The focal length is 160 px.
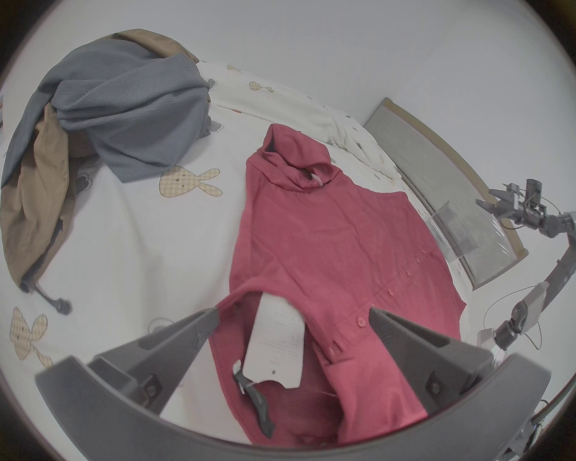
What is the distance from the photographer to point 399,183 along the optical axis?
794mm

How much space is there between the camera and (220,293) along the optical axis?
0.13 metres

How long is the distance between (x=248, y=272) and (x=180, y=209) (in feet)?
0.33

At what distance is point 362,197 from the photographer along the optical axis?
342 mm

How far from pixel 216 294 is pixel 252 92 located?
55.6 centimetres

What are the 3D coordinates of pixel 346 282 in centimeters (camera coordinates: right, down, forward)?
(7.2, 6.4, 18.6)

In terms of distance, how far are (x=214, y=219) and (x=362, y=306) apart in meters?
0.20

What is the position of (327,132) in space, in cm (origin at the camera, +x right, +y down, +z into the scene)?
(14.2, -35.6, 52.4)

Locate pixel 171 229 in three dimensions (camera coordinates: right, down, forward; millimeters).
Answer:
(-113, -1, 138)

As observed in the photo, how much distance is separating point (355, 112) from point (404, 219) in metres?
1.13

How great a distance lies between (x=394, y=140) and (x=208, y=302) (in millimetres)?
1434

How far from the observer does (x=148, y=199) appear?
0.464ft

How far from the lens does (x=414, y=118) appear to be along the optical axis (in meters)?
0.86

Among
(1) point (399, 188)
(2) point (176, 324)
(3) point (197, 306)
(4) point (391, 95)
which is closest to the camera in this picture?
(2) point (176, 324)

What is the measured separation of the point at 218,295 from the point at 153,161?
0.573 feet

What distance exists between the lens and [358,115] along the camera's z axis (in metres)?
1.08

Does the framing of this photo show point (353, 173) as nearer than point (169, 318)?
No

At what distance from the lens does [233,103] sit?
0.39m

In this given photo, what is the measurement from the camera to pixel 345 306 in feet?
0.54

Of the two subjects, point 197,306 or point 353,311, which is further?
point 353,311

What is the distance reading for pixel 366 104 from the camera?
999mm

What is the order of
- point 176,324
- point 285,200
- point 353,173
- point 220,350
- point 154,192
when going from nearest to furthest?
point 176,324 → point 220,350 → point 154,192 → point 285,200 → point 353,173
